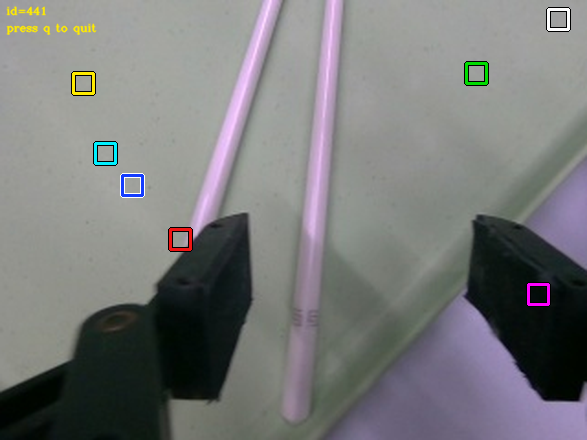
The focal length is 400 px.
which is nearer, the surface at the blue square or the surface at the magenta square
the surface at the magenta square
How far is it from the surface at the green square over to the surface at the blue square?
12.2 cm
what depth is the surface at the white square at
12.9 cm
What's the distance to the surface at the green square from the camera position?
13.0 cm
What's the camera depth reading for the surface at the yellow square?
14.3 cm
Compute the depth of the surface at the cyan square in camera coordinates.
14.0 cm
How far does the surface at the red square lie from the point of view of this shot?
13.5 cm
